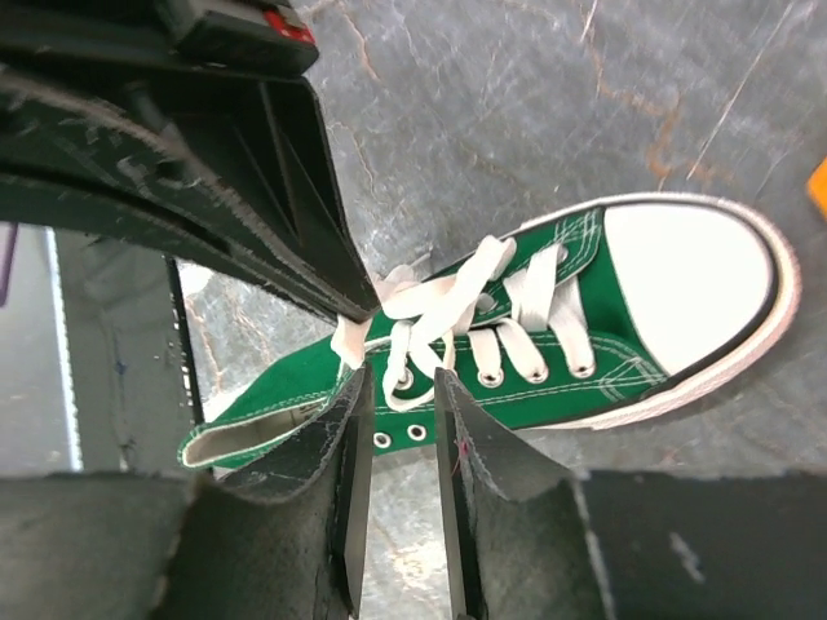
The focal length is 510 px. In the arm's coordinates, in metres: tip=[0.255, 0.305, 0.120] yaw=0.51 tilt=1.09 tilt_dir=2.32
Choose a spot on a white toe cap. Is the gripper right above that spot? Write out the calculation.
White toe cap: at (693, 268)
Going straight down, the gripper lands at: (496, 389)
Offset right in the picture: about 0.086 m
Offset up in the picture: about 0.040 m
Picture right, in the arm's axes = (cos(yaw), sin(yaw)) = (cos(0.51), sin(0.51)) = (0.873, 0.488)
Picture up, in the arm's axes = (-sin(yaw), cos(yaw)) = (-0.488, 0.873)
Move = offset right * picture right + offset up * picture up = 0.086 * (0.873, 0.488) + 0.040 * (-0.488, 0.873) = (0.056, 0.077) m
New position = tip + move = (0.255, 0.305) + (0.056, 0.077) = (0.311, 0.382) m
Distance to move = sqrt(0.056^2 + 0.077^2) = 0.095 m
Lined up (within 0.02 m)? 0.095 >= 0.02, so no
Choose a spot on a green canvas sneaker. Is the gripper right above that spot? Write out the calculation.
Green canvas sneaker: at (598, 317)
Going straight down, the gripper lands at: (496, 389)
Offset right in the picture: about 0.052 m
Offset up in the picture: about 0.025 m
Picture right, in the arm's axes = (cos(yaw), sin(yaw)) = (cos(0.51), sin(0.51)) = (0.873, 0.488)
Picture up, in the arm's axes = (-sin(yaw), cos(yaw)) = (-0.488, 0.873)
Move = offset right * picture right + offset up * picture up = 0.052 * (0.873, 0.488) + 0.025 * (-0.488, 0.873) = (0.033, 0.047) m
New position = tip + move = (0.255, 0.305) + (0.033, 0.047) = (0.288, 0.352) m
Distance to move = sqrt(0.033^2 + 0.047^2) = 0.057 m
Lined up (within 0.02 m)? 0.057 >= 0.02, so no
